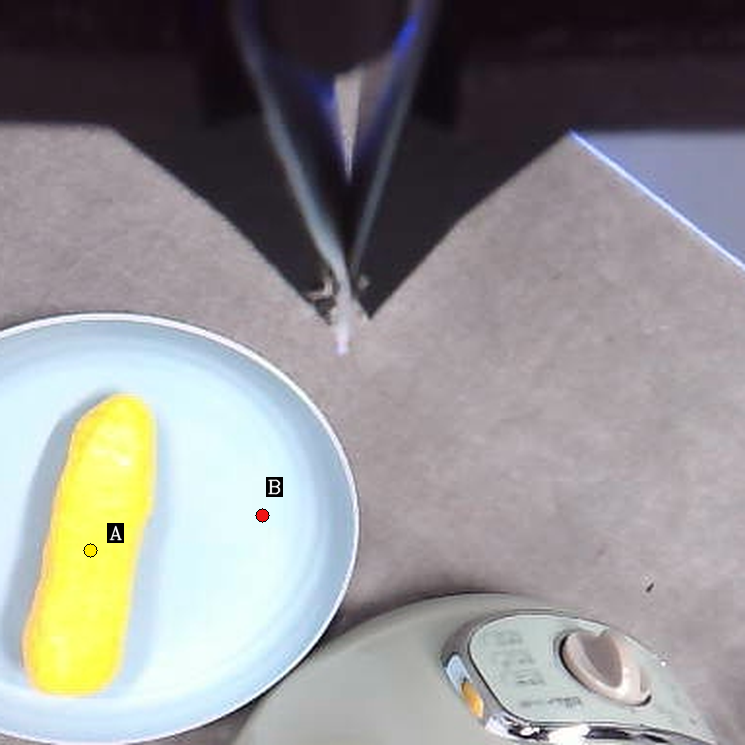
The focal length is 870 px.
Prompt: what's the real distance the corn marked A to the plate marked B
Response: ~78 millimeters

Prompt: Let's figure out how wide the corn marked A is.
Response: ~36 millimeters

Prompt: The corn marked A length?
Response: ~128 millimeters

